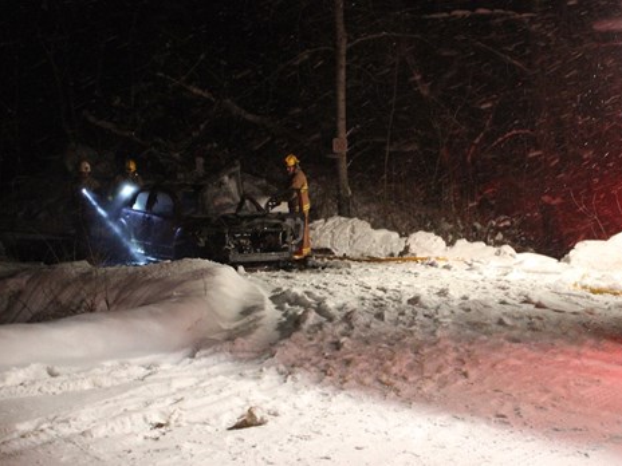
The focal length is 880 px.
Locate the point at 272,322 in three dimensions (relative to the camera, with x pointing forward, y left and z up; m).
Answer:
(9.97, 0.43, -1.01)

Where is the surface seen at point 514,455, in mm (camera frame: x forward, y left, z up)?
(5426, -1268, -1394)

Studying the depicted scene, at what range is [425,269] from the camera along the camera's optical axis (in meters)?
15.3

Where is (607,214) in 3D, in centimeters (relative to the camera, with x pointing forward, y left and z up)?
(2382, -817, 50)

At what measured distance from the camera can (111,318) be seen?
28.5 ft

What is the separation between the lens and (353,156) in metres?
29.0

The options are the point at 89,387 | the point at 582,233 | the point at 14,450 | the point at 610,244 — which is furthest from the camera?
the point at 582,233

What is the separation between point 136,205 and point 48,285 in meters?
4.21

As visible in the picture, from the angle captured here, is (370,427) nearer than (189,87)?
Yes

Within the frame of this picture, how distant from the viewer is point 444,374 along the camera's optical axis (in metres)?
7.66

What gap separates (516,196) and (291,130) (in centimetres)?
781

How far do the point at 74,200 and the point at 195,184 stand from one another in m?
2.97

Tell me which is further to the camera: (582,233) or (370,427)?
(582,233)

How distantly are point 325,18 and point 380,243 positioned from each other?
9.74 m

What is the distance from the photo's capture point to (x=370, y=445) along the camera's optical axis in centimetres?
568

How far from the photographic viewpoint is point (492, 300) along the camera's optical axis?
11.6m

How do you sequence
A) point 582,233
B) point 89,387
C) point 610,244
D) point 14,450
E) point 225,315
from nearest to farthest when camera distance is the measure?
1. point 14,450
2. point 89,387
3. point 225,315
4. point 610,244
5. point 582,233

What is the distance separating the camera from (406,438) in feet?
19.1

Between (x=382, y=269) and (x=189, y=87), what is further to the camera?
(x=189, y=87)

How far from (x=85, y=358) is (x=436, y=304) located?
16.1ft

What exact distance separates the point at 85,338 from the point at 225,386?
5.55ft

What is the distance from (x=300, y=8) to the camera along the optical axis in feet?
83.1

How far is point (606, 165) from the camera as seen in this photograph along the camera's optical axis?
80.8 ft
